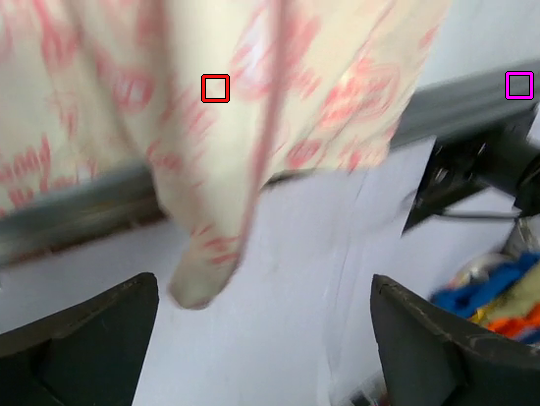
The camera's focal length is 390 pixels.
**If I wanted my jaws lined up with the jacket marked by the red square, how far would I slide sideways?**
0.020 m to the left

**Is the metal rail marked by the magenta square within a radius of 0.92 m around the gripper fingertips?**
yep

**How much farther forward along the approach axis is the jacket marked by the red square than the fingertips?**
approx. 0.064 m

